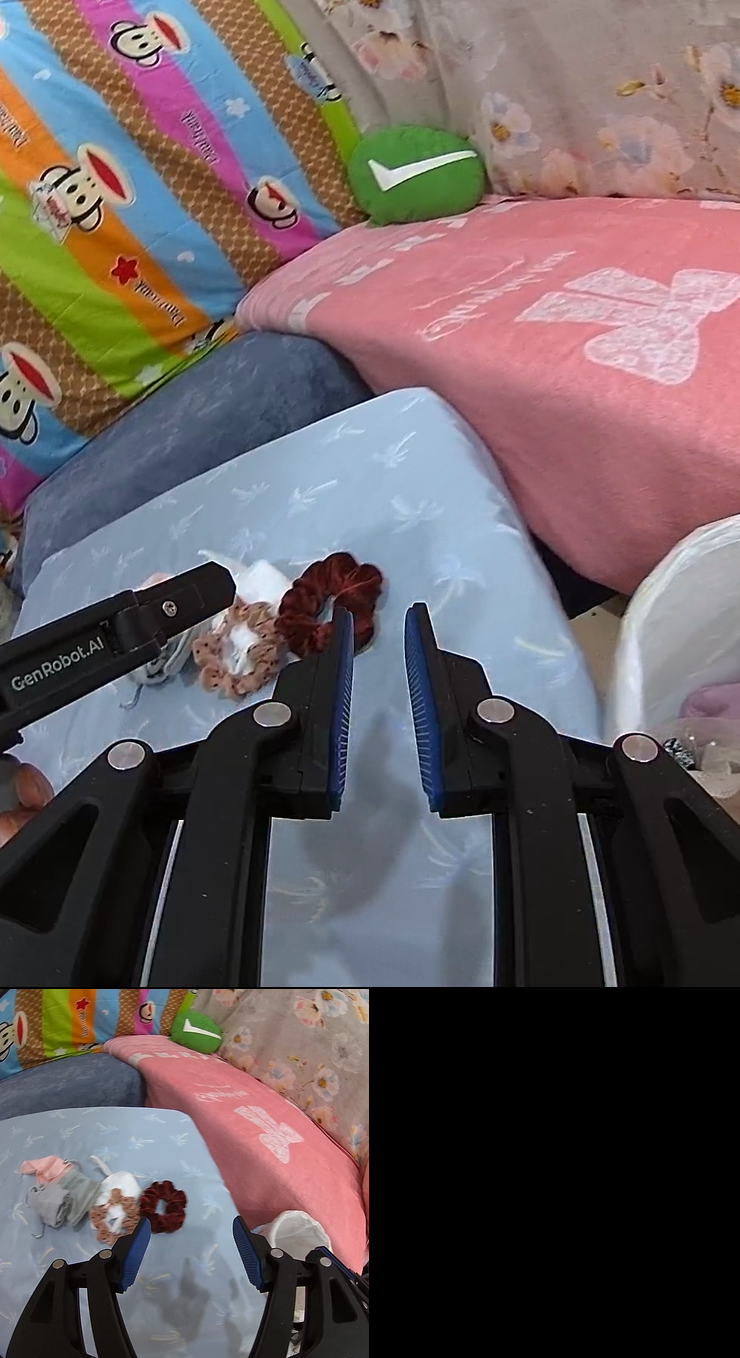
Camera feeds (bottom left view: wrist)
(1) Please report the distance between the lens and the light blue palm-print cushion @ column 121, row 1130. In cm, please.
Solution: Depth: 35.4 cm.
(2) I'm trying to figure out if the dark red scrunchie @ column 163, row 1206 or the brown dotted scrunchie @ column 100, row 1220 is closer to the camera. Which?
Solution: The closer one is the brown dotted scrunchie.
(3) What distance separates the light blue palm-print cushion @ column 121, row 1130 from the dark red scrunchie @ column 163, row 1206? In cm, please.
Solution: ~19.6 cm
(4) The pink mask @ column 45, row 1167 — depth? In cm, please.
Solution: Estimated at 23.6 cm.
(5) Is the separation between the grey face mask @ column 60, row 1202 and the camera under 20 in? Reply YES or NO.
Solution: YES.
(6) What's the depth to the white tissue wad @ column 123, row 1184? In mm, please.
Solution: It's roughly 251 mm from the lens.
